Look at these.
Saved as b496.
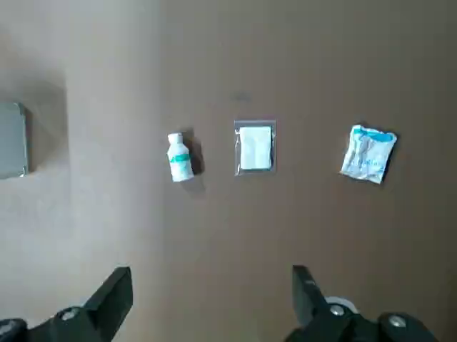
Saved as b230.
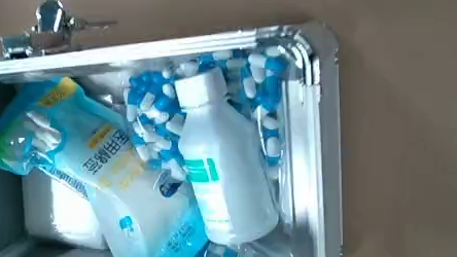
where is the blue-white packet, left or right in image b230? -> left
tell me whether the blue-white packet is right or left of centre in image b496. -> right
